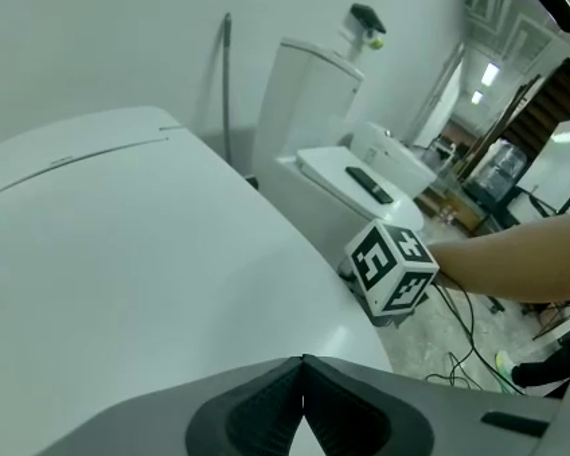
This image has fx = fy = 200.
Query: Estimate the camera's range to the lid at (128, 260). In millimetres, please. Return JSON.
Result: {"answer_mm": 151}
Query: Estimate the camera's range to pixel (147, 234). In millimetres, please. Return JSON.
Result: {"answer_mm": 176}
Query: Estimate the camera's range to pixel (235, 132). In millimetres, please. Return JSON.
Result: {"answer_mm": 868}
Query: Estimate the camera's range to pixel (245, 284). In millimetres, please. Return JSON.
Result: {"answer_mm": 176}
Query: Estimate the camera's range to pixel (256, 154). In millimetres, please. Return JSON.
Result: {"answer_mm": 695}
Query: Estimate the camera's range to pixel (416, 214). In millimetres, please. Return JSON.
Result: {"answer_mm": 609}
